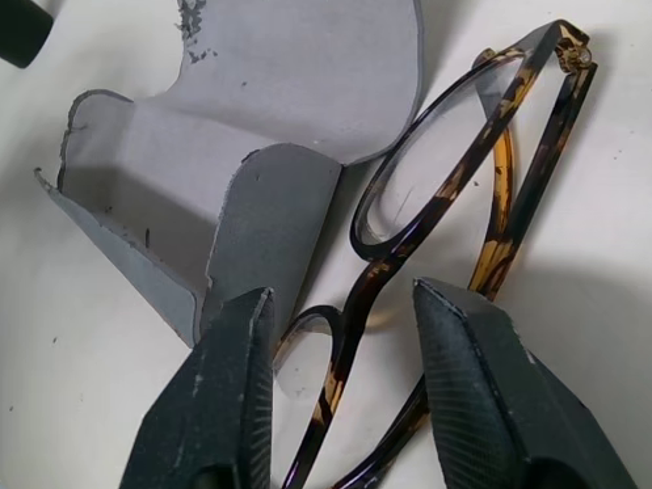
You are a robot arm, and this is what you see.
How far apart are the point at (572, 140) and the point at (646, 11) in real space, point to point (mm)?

31 mm or so.

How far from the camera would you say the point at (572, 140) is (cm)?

The point at (572, 140) sits about 11.1 cm away.

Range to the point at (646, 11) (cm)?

Around 11.2 cm.

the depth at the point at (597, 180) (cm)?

It's 10.5 cm away.

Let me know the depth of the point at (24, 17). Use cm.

Its depth is about 47.3 cm.

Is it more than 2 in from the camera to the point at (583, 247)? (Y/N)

Y

